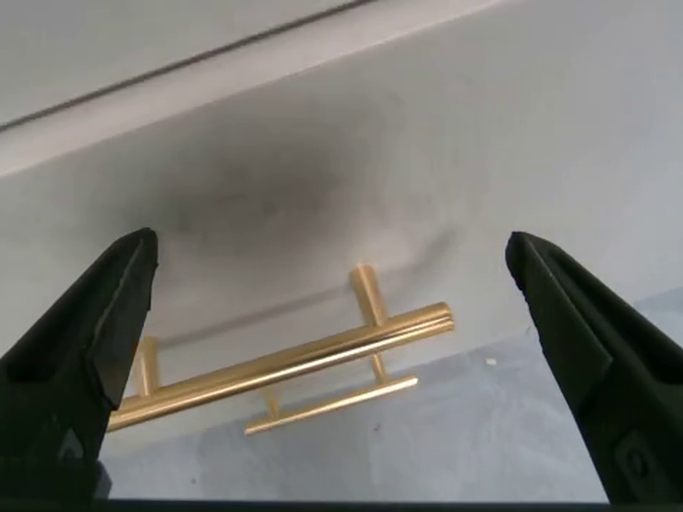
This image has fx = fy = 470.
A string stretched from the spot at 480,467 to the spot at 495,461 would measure 19 millimetres.
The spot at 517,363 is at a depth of 586 millimetres.
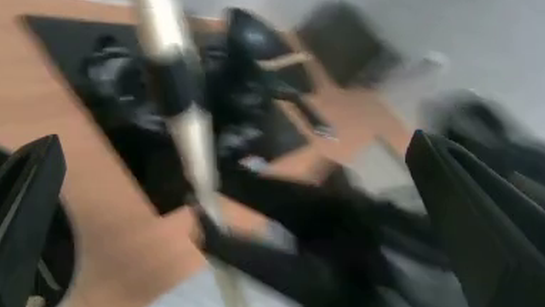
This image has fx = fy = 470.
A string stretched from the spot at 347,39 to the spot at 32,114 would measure 1171 millimetres.
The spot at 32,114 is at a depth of 633 millimetres.
